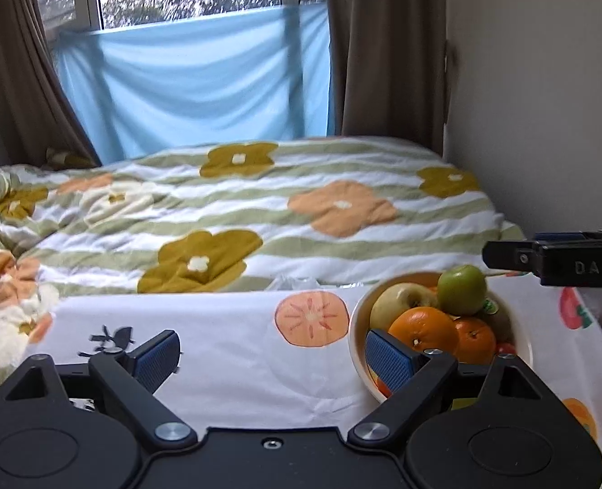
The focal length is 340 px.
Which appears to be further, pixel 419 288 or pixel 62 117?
pixel 62 117

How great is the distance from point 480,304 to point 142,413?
32.9cm

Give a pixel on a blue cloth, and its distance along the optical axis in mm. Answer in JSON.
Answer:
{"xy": [197, 80], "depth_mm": 1394}

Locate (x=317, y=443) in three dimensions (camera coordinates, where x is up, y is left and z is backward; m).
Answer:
(-0.039, -0.004, -0.059)

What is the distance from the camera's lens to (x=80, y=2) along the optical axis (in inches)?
40.51

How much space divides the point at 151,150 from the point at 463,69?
1.50 metres

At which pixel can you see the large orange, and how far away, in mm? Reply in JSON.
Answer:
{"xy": [423, 329], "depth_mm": 243}

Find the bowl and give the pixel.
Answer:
(358,342)

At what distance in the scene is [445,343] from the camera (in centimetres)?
24.0

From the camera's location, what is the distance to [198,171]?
1152 millimetres

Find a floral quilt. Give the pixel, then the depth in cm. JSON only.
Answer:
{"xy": [233, 216], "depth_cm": 89.5}

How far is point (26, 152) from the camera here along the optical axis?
4.190 feet

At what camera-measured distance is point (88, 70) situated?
124.1 centimetres

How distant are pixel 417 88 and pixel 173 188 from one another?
1127 mm

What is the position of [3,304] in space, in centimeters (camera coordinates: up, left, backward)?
(-15.2, 78.9, -62.9)

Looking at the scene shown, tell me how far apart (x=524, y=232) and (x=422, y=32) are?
0.93 metres

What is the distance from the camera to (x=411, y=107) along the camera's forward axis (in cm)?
141.4

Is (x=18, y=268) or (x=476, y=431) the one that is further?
(x=18, y=268)

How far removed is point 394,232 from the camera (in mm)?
836

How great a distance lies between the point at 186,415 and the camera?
0.27m

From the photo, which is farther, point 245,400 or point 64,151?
point 64,151
